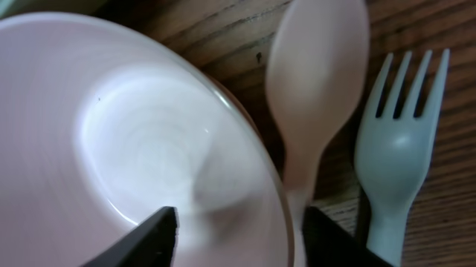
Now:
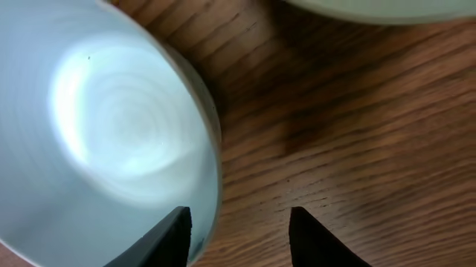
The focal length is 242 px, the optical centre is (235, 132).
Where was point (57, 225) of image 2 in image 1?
out of view
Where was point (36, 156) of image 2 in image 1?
out of view
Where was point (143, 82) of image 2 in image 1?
out of view
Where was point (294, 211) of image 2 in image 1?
on the gripper
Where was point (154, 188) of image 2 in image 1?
out of view
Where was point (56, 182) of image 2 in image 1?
out of view
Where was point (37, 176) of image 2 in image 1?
out of view
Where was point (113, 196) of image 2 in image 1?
out of view
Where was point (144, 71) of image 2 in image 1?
out of view
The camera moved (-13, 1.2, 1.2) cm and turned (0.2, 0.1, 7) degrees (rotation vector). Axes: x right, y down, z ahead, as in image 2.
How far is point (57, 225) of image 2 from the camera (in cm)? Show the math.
Match in image 1: out of view, so can't triangulate
Depth by eye: about 12.4 cm
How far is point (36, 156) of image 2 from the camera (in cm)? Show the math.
Match in image 1: out of view, so can't triangulate
Depth by eye: about 12.2 cm
